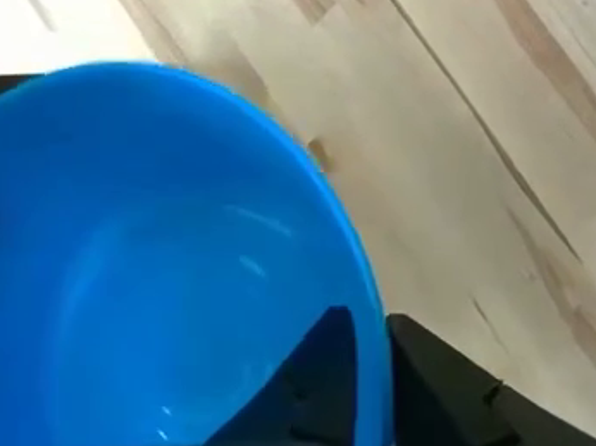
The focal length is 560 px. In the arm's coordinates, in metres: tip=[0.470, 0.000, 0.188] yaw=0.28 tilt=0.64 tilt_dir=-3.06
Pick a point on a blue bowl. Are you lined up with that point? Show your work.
Blue bowl: pixel (173, 252)
Spot straight below the gripper: (579, 210)
Gap right in the image ≈ -0.062 m
Gap up in the image ≈ 0.008 m (measured parallel to the ground, though from here the point appears below the landing spot)
Image right, in the arm's axes = (cos(yaw), sin(yaw)) = (cos(0.28), sin(0.28)) = (0.961, 0.276)
Image up, in the arm's axes = (-sin(yaw), cos(yaw)) = (-0.276, 0.961)
Move = gap right * image right + gap up * image up = -0.062 * (0.961, 0.276) + 0.008 * (-0.276, 0.961) = (-0.062, -0.009) m
Target = tip + move = (0.470, 0.000) + (-0.062, -0.009) = (0.408, -0.009) m
Distance to move = sqrt((-0.062)^2 + (-0.009)^2) = 0.063 m
Lined up (within 0.02 m)? 0.063 >= 0.02, so no
